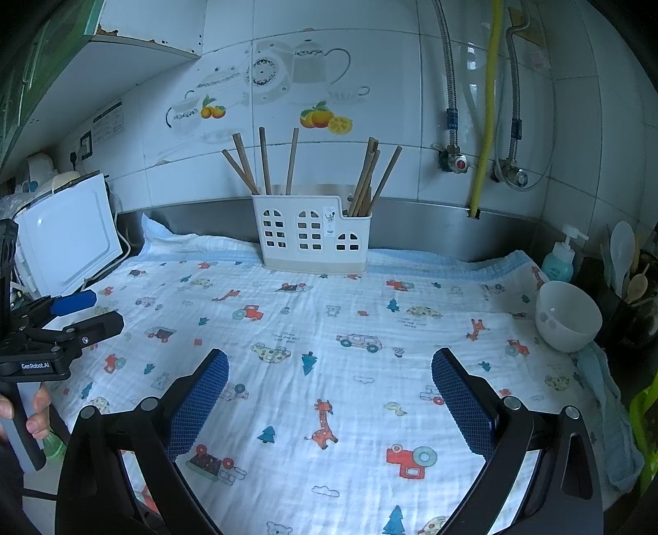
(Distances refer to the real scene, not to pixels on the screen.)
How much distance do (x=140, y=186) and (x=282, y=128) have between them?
43.2cm

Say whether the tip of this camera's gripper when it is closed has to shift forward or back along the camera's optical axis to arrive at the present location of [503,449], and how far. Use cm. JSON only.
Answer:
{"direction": "back", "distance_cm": 8.6}

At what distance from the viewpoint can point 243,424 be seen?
205 millimetres

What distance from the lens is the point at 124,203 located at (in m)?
0.54

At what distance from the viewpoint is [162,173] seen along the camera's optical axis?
0.49 metres

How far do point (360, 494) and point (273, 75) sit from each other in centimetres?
62.1

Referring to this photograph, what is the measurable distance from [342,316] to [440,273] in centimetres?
22.1

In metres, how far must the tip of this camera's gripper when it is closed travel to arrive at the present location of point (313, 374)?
0.15

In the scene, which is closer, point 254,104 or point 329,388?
point 329,388

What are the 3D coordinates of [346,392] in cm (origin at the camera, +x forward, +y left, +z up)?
(24.0, -1.9, -11.5)

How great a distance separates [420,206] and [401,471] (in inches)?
16.88

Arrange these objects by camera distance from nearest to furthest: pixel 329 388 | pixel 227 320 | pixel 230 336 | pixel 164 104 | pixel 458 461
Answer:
pixel 458 461
pixel 329 388
pixel 230 336
pixel 227 320
pixel 164 104

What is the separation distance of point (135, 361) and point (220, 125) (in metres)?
0.47

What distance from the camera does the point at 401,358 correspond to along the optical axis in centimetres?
27.6

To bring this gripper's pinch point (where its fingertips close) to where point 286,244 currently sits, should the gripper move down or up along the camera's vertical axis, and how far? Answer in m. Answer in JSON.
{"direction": "up", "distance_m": 0.097}

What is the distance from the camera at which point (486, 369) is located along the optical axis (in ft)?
0.81

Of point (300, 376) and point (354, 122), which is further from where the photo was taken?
point (354, 122)

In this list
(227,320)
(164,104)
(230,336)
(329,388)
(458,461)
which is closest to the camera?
(458,461)

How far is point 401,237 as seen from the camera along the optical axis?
0.48m

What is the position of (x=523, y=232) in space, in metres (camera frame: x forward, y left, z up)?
(0.432, -0.432, 0.105)

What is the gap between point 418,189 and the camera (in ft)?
1.49

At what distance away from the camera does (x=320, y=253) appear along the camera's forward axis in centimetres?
42.3

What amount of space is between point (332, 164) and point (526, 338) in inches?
17.74

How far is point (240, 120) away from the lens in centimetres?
41.9

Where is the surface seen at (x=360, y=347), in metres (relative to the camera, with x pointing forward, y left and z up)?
(0.294, -0.038, -0.081)

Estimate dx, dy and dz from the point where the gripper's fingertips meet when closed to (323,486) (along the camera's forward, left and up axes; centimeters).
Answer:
(2.6, 0.5, -13.2)
